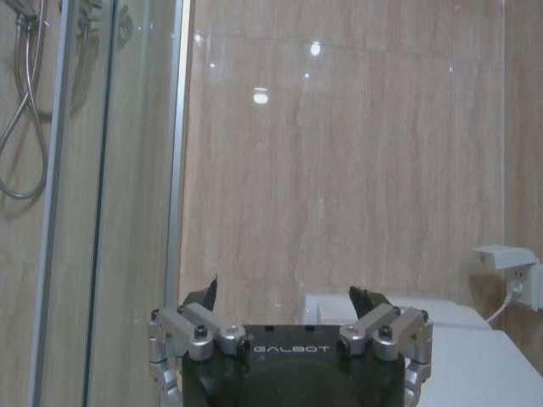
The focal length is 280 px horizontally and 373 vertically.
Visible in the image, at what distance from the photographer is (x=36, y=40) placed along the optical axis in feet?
2.726

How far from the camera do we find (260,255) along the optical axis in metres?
0.843

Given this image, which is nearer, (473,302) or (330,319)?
(330,319)

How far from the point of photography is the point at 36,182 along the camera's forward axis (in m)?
0.800

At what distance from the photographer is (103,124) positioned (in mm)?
463

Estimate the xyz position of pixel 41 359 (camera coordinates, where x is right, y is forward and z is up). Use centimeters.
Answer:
(-30.9, 36.6, -15.4)

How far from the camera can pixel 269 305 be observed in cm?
82.7

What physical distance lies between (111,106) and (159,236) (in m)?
0.335

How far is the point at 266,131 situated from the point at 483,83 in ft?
2.431

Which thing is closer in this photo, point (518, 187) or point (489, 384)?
point (489, 384)

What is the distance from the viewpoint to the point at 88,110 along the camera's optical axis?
0.446m

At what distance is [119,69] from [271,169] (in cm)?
47.5

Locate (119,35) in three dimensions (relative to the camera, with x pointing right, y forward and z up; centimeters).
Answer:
(-27.9, 49.7, 23.4)

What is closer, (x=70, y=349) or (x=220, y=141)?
(x=70, y=349)

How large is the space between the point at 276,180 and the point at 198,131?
27.2 cm

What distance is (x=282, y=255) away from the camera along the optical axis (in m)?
0.848

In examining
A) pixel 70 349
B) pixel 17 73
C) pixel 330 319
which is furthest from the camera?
pixel 17 73

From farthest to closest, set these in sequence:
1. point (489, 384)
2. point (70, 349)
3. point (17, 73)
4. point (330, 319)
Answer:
point (17, 73), point (330, 319), point (489, 384), point (70, 349)

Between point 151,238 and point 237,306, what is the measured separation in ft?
0.928

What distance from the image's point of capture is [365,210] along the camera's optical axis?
0.866 m

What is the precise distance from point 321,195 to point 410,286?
344 mm

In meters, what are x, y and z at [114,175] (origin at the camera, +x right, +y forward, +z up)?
(-0.285, 0.493, 0.041)

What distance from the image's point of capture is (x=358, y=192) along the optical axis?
87.2 cm
